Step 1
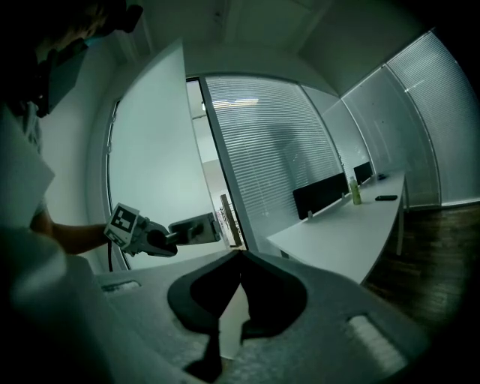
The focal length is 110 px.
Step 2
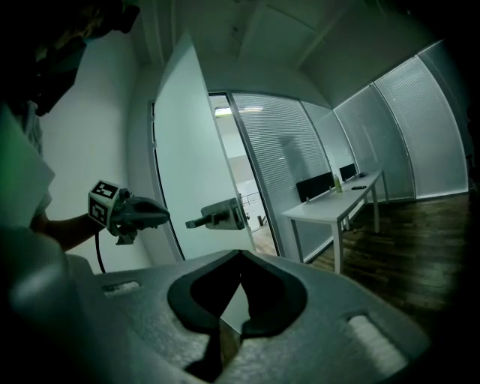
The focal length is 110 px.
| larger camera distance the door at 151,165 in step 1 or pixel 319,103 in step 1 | Pixel 319,103 in step 1 |
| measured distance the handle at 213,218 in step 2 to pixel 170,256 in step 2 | 0.876 meters |
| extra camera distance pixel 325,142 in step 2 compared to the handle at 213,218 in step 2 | 1.262 meters |
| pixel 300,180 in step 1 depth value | 0.878 meters |
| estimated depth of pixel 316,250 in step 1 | 0.410 meters |
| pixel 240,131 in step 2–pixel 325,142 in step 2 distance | 1.456 meters |
